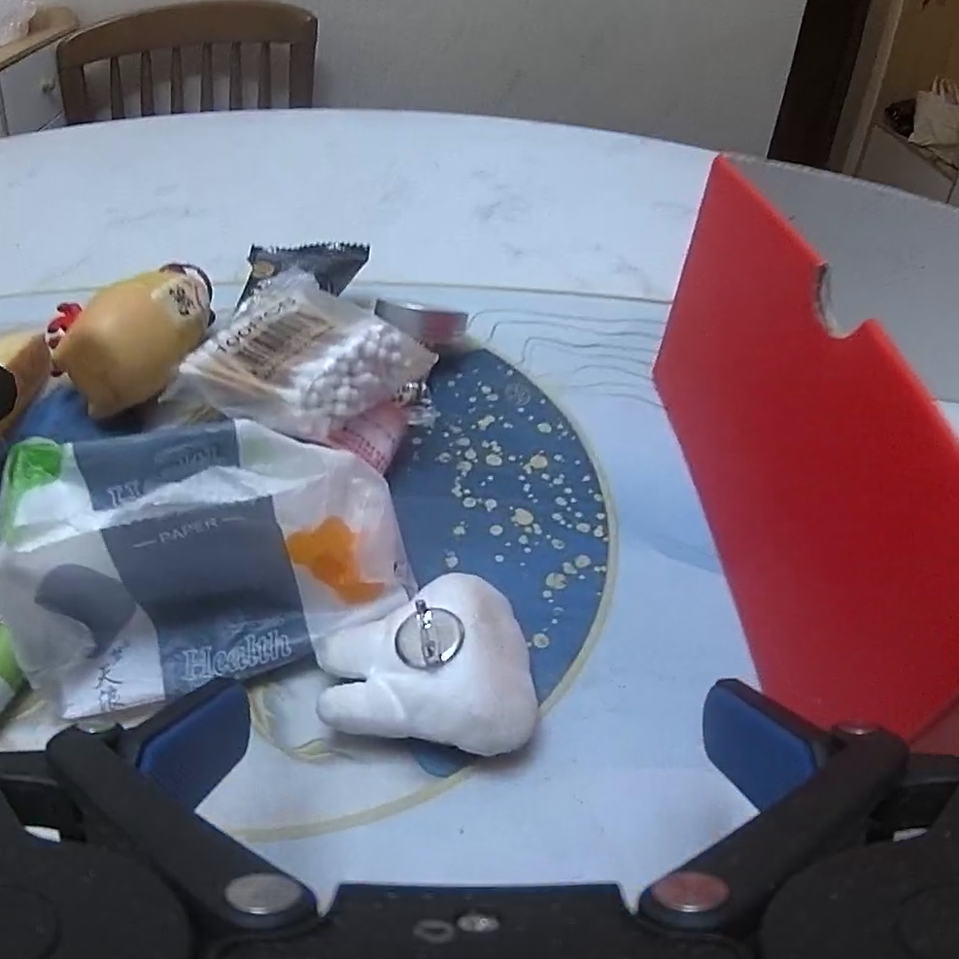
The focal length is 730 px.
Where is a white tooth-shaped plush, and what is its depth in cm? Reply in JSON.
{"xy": [476, 704], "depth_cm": 17.8}
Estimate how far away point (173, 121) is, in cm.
53.0
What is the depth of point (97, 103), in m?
0.988
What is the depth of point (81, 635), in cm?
17.8
